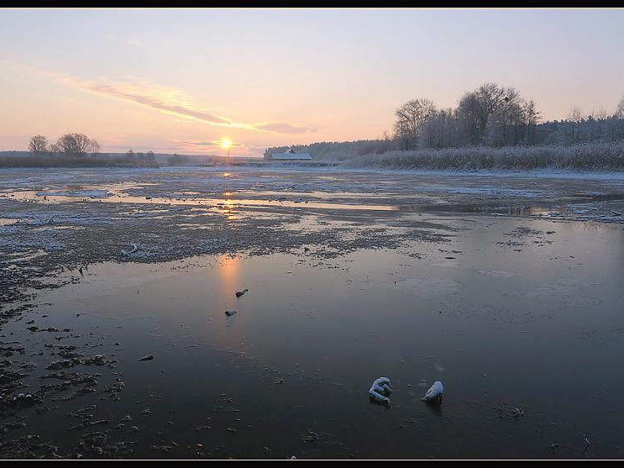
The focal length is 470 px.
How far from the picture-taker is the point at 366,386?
4.16 metres

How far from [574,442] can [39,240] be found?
11028 millimetres

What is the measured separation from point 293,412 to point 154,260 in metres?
5.95

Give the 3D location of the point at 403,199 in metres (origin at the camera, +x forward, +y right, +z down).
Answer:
(21.88, 4.21, -1.59)

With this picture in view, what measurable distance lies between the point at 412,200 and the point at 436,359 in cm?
1735

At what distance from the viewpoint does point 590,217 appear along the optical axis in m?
14.7

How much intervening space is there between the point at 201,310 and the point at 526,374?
150 inches

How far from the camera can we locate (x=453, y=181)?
121ft

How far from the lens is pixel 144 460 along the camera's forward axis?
3142 millimetres

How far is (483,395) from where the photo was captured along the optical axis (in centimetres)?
400

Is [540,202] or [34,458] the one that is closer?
[34,458]

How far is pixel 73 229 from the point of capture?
12405mm

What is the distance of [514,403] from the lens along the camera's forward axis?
388cm

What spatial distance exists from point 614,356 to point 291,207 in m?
14.1

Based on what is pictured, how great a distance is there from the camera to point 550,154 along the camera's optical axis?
4390 cm

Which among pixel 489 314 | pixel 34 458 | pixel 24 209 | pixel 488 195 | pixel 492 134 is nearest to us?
pixel 34 458

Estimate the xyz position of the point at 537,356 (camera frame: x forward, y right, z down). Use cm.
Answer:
(478, 226, 123)

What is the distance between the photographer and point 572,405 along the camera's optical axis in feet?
12.6

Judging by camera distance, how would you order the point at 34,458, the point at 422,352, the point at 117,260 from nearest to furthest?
the point at 34,458
the point at 422,352
the point at 117,260

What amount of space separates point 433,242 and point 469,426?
759cm

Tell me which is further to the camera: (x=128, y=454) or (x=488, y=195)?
(x=488, y=195)

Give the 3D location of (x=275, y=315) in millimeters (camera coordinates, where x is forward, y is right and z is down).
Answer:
(5943, -465, 1023)
